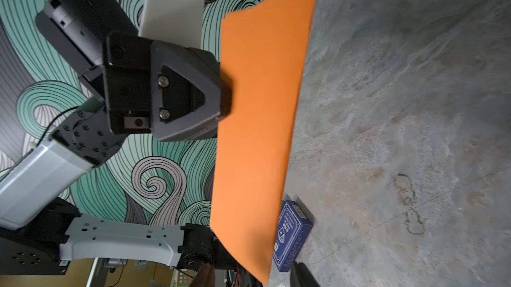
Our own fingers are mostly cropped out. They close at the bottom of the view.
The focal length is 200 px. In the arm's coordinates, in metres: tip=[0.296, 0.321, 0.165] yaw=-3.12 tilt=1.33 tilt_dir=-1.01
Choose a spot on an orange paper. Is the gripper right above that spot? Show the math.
Orange paper: pixel (266, 31)
Going straight down, the gripper lands at: (437, 284)
Error right in the picture ≈ 0.055 m, ignoring height (the point only appears left of the landing spot because of the viewpoint)
Error up in the picture ≈ 0.089 m
Picture right, in the arm's axes = (cos(yaw), sin(yaw)) = (cos(-3.12), sin(-3.12)) = (-1.000, -0.022)
Picture up, in the arm's axes = (-sin(yaw), cos(yaw)) = (0.022, -1.000)
Move = error right × picture right + error up × picture up = 0.055 × (-1.000, -0.022) + 0.089 × (0.022, -1.000) = (-0.053, -0.090) m
Goal = tip + move = (0.296, 0.321) + (-0.053, -0.090) = (0.243, 0.231) m
Length of the move = √((-0.053)² + (-0.090)²) = 0.104 m
Lined up (within 0.02 m)? 0.104 ≥ 0.02, so no
